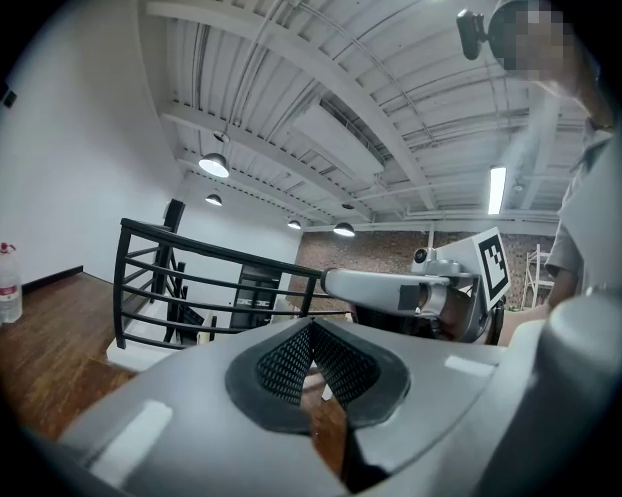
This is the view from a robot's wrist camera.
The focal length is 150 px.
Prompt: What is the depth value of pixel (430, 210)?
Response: The camera is 109.1 in from pixel (430, 210).

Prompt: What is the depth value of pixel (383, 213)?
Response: The camera is 172.4 in from pixel (383, 213).

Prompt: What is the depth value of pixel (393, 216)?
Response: The camera is 160.9 in from pixel (393, 216).

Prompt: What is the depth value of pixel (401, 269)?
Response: The camera is 137.9 in from pixel (401, 269).

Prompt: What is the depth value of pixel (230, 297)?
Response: The camera is 223.8 in from pixel (230, 297).

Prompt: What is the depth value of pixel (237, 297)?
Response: The camera is 242.6 in from pixel (237, 297).

